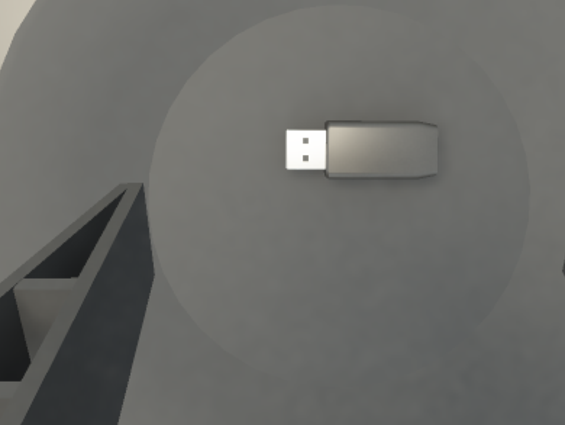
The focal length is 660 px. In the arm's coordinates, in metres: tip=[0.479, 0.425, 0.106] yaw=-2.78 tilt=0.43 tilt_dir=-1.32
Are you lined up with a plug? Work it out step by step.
Plug: pixel (365, 150)
Where the gripper would land: (307, 174)
Offset right in the image: about 0.017 m
Offset up in the image: about 0.008 m
Image right, in the arm's axes = (cos(yaw), sin(yaw)) = (cos(-2.78), sin(-2.78)) = (-0.935, -0.354)
Image up, in the arm's axes = (-sin(yaw), cos(yaw)) = (0.354, -0.935)
Move = offset right * image right + offset up * image up = 0.017 * (-0.935, -0.354) + 0.008 * (0.354, -0.935) = (-0.013, -0.013) m
Goal = tip + move = (0.479, 0.425) + (-0.013, -0.013) = (0.466, 0.412) m
Length of the move = sqrt((-0.013)^2 + (-0.013)^2) = 0.018 m
Lined up (within 0.02 m)? 0.018 < 0.02, so yes
